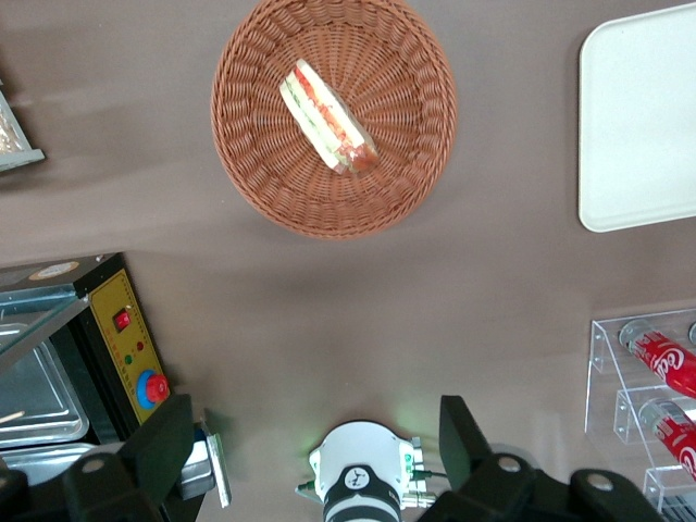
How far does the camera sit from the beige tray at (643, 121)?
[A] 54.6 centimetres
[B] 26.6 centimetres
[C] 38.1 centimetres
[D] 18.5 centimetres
A
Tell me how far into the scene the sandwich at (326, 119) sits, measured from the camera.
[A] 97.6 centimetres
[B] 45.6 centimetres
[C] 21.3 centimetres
B
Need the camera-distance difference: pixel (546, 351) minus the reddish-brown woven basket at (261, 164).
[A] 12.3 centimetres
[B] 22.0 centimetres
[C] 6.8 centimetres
A
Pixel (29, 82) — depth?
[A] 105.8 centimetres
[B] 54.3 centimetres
B
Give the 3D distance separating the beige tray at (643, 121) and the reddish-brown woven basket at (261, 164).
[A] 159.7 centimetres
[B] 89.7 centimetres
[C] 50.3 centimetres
C
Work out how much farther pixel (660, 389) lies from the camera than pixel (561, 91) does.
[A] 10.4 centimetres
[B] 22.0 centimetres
A
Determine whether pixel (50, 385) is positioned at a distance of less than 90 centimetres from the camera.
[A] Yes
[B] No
A
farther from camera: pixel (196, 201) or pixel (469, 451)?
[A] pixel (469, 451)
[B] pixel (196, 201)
B
